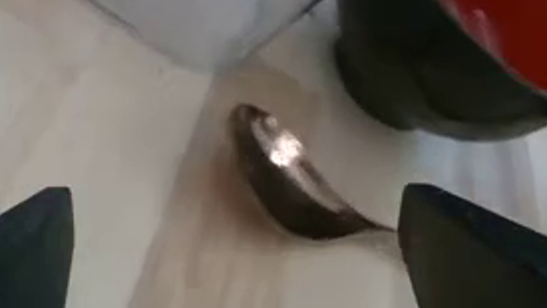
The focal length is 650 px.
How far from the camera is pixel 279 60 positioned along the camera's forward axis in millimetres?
271

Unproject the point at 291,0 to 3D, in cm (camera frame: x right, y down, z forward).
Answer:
(0.6, -5.2, 21.6)

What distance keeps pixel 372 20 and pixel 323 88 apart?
46 millimetres

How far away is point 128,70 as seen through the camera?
217 millimetres

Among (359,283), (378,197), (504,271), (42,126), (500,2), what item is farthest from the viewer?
(500,2)

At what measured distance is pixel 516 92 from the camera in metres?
0.233

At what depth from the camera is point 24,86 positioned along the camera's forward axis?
0.189 metres

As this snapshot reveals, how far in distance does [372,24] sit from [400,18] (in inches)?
0.47

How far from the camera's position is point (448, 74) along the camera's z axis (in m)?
0.232

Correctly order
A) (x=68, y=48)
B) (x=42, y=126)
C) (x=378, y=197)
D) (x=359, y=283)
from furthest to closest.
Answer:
(x=378, y=197) > (x=359, y=283) > (x=68, y=48) > (x=42, y=126)

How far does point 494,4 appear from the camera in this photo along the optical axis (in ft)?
1.016

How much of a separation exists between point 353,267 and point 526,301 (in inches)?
6.23

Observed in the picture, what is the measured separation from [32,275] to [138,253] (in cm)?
10.6

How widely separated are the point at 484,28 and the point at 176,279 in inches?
7.72

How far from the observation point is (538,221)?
1.084ft

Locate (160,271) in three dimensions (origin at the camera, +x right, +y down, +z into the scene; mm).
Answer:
(-33, 34, 187)

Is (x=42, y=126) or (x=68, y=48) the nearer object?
(x=42, y=126)

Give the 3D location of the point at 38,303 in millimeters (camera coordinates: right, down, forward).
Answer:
(-31, 20, 84)

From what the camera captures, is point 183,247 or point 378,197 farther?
point 378,197

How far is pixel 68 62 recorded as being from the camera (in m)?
0.203

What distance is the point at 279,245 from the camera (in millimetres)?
221

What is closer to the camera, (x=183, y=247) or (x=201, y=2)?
(x=183, y=247)

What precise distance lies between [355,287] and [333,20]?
0.449 ft
